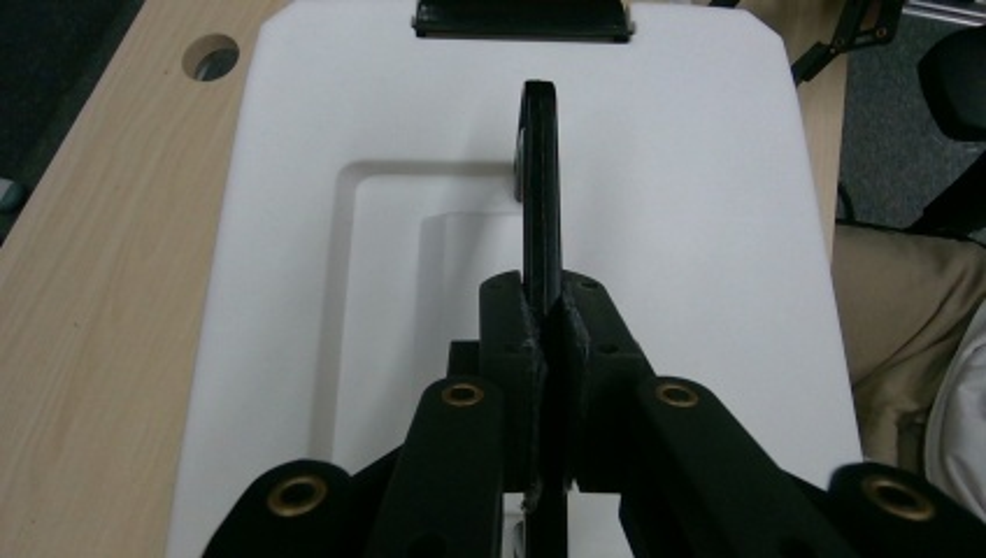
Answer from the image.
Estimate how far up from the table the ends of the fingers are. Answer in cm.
23.6
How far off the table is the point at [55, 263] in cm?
0.0
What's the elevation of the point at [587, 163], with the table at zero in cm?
19.5
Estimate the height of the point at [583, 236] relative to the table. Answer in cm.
19.4
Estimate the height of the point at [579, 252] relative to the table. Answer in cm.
19.4
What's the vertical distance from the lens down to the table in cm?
34.6
